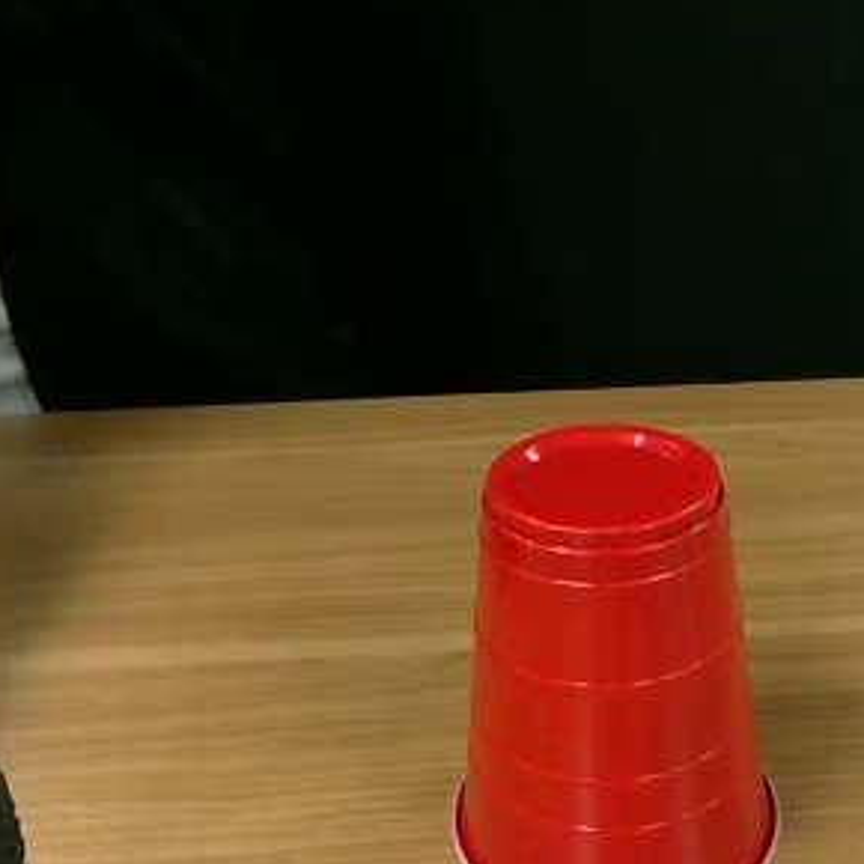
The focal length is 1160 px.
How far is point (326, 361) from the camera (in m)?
0.72
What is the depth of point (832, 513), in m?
0.51
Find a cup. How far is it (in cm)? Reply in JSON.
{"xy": [618, 817], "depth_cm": 29.9}
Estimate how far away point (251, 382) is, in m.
0.69
